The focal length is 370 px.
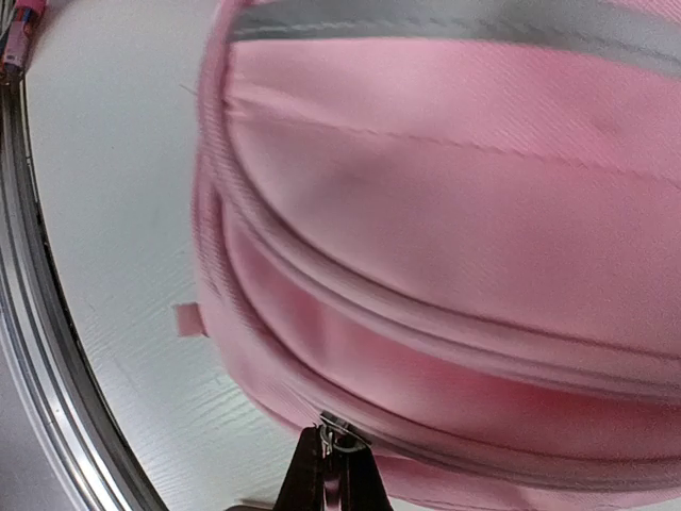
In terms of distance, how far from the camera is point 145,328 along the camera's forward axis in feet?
0.739

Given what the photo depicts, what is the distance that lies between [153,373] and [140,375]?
0.043 ft

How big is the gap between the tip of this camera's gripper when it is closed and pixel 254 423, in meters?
0.131

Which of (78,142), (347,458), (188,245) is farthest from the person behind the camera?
(78,142)

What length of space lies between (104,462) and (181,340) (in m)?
0.142

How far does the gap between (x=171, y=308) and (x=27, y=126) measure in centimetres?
28.5

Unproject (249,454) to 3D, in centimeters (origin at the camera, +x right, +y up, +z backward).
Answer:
(-5.3, -12.5, -20.5)

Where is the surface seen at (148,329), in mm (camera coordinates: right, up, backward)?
(-126, -50, -224)

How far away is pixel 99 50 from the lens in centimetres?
25.5

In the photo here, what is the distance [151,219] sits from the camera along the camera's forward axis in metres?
0.227

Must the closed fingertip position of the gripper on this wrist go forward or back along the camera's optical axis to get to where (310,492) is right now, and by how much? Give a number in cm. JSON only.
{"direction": "back", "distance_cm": 2.9}

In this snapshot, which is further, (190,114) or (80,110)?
(80,110)

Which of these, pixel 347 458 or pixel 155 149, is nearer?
pixel 347 458

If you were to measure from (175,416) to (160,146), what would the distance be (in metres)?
0.187

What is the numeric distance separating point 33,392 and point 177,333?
0.189 metres

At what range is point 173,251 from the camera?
222mm

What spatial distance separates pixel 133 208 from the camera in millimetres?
232

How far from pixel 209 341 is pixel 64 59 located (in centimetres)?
33.0

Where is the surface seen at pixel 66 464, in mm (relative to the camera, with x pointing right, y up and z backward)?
(-240, -187, -231)

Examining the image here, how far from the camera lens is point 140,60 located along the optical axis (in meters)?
0.240

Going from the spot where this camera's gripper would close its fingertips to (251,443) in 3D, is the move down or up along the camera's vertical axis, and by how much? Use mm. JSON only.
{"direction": "down", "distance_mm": 65}

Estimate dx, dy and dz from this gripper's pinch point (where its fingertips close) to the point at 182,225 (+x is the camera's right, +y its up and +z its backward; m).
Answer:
(-0.096, 0.072, -0.128)

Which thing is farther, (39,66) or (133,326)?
(39,66)

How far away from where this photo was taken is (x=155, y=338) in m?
0.223

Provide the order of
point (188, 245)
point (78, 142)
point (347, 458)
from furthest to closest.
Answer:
point (78, 142)
point (188, 245)
point (347, 458)

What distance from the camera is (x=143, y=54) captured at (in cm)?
24.0

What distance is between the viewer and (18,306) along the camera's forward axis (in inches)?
9.77
